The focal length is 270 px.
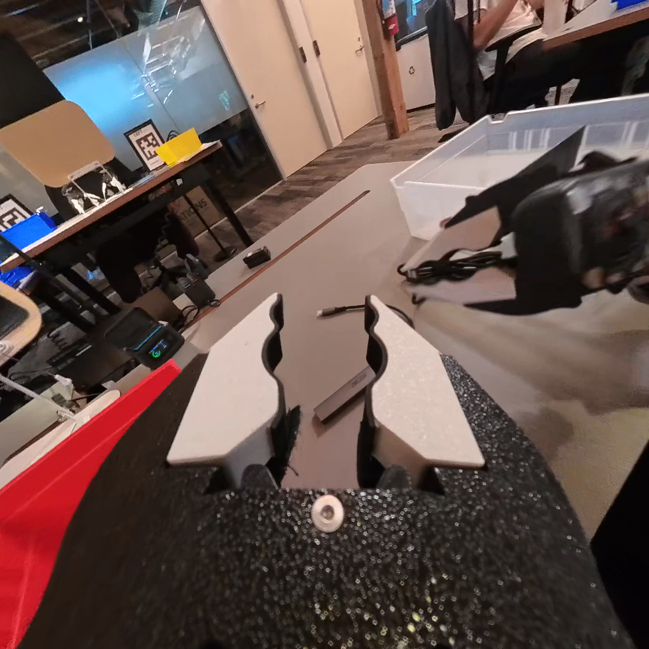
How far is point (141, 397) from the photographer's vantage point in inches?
11.43

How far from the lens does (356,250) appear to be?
0.513 m

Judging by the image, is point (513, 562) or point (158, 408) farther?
point (158, 408)

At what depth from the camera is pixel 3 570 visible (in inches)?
9.14

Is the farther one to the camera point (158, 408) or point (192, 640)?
point (158, 408)

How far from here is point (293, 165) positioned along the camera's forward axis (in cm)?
407.1

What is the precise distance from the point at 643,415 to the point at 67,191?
7.714ft

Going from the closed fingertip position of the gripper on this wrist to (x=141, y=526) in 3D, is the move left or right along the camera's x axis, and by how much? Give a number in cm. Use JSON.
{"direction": "left", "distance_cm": 3.5}

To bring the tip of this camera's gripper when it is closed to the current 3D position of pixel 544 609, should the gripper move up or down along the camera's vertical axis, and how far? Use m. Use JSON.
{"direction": "down", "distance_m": 0.057}

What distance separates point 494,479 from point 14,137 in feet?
6.042

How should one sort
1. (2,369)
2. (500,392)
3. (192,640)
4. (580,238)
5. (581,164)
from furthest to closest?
1. (2,369)
2. (500,392)
3. (581,164)
4. (580,238)
5. (192,640)

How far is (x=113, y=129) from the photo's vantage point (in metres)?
2.864

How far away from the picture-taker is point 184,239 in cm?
216.5

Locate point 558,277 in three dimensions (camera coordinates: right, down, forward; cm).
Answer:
(12.9, -2.6, 15.0)

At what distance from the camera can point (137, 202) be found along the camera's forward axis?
148.8 cm

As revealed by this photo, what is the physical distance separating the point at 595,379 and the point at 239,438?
0.961 ft

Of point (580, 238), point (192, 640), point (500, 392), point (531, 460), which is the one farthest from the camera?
point (500, 392)

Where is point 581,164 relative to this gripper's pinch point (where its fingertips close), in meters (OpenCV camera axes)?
(0.154, -0.080, 0.011)

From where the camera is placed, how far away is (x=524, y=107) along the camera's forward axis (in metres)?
1.558

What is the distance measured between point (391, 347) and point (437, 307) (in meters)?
0.275

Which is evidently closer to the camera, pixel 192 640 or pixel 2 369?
pixel 192 640

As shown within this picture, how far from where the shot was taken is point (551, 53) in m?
1.212

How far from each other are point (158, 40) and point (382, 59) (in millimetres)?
2329

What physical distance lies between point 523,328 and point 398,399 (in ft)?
0.903

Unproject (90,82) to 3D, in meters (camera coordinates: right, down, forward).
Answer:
(-2.285, -2.361, 2.654)

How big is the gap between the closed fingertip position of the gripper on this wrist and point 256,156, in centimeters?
439.7

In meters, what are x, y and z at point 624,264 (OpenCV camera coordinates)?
(0.141, -0.028, 0.128)
